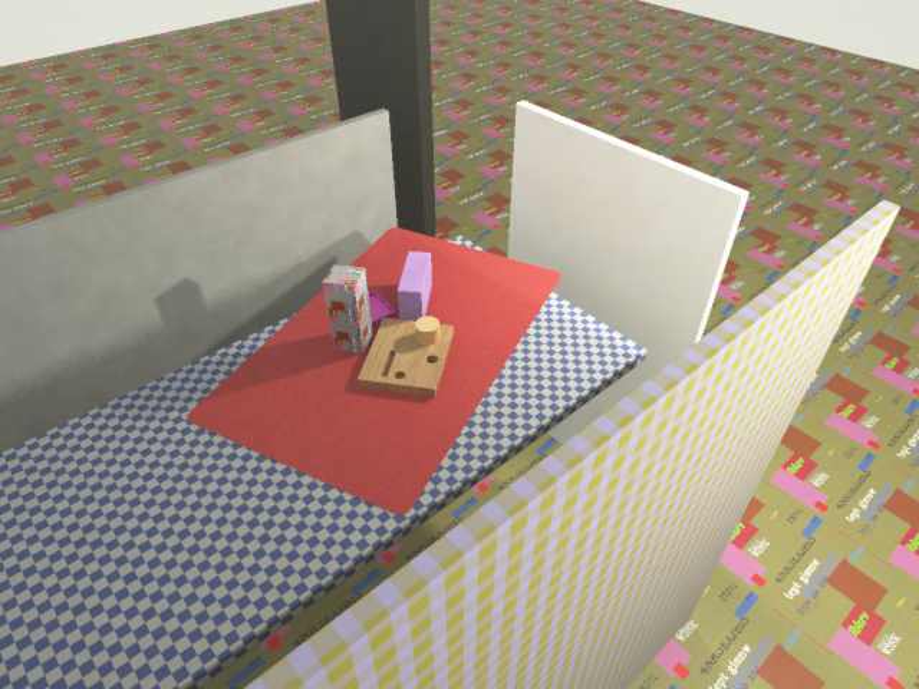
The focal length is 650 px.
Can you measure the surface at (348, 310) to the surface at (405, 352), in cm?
12.5
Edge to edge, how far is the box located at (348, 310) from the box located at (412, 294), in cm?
5.8
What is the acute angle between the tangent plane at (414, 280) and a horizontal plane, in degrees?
1
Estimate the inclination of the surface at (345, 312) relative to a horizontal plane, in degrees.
90
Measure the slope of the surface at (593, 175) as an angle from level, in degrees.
90
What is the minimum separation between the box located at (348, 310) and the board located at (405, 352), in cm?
1.2
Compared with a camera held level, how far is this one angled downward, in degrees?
42
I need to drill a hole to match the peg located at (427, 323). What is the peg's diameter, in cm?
4.3
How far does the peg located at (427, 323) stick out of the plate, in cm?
3.1
